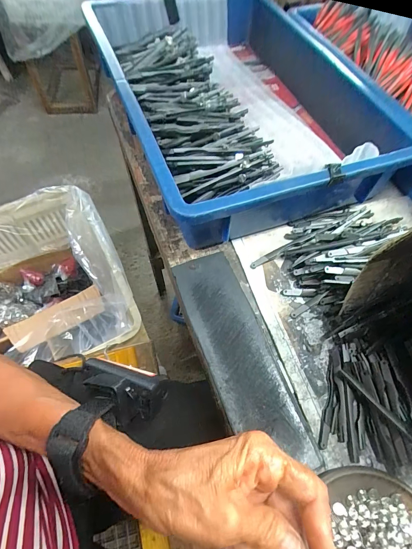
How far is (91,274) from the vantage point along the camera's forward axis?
762 millimetres

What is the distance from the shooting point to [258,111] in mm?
455

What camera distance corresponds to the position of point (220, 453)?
0.165 metres

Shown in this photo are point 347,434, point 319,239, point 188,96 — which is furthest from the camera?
point 188,96

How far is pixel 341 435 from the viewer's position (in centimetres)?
23.6

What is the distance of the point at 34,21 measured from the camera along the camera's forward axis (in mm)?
1100

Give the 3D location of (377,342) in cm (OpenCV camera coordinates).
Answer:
(15.6, 6.3, 26.3)

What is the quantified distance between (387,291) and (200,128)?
0.254 meters

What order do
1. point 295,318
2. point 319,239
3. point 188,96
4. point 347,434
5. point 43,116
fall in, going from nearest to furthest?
point 347,434, point 295,318, point 319,239, point 188,96, point 43,116

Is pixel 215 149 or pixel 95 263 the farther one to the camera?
pixel 95 263

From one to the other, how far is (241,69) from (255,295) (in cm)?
39.6

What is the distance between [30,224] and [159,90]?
559 mm

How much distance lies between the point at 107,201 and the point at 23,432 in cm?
109.2

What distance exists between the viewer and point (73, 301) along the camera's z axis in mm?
756

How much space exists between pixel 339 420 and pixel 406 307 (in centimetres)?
11.9

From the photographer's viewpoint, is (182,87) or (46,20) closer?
(182,87)

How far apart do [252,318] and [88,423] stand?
161 mm

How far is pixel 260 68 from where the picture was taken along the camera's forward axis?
526 millimetres

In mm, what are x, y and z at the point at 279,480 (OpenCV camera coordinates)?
(41, 116, 158)

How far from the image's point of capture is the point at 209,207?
0.267m

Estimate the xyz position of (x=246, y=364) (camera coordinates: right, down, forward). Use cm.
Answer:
(3.6, 8.0, 25.7)

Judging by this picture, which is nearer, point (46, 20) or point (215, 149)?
point (215, 149)

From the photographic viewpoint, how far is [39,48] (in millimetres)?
1128
